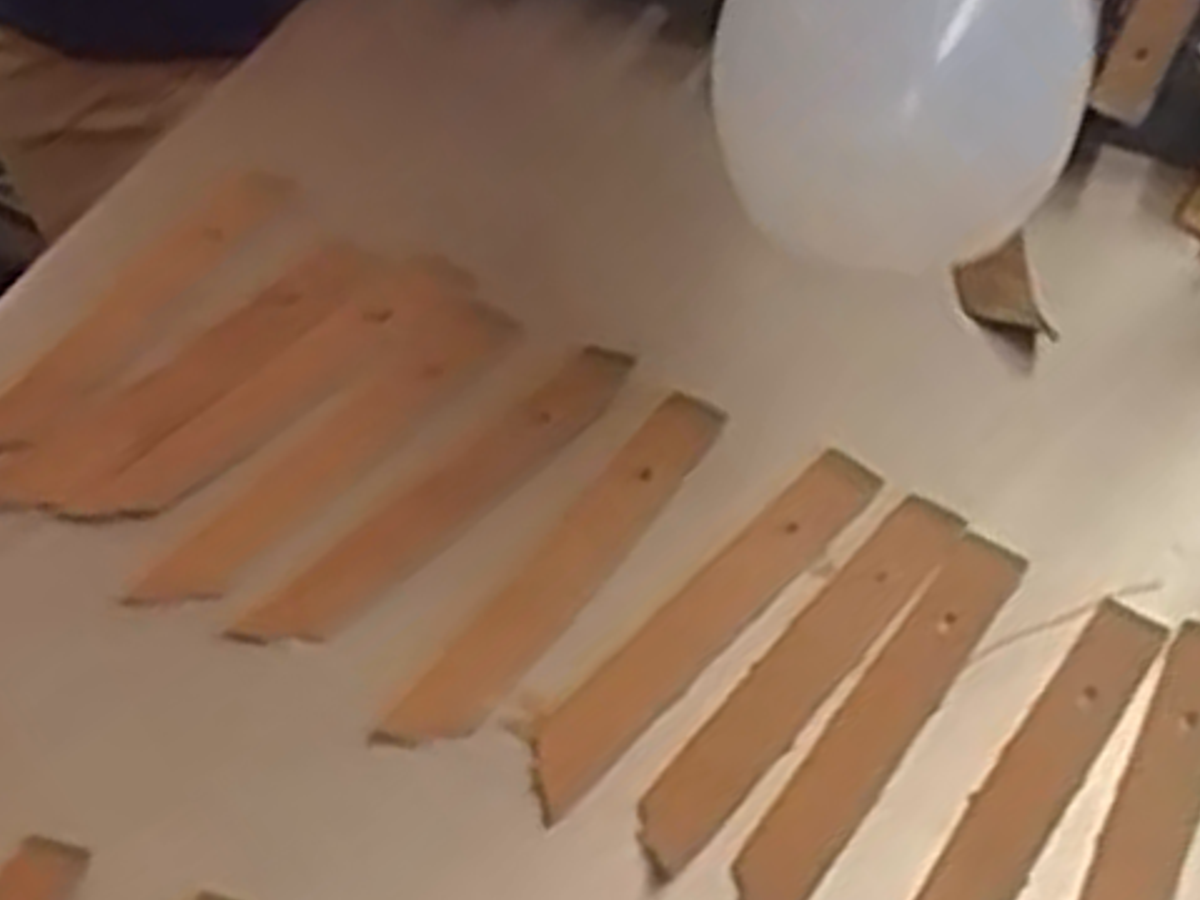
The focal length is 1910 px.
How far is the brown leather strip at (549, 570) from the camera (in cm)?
43.0
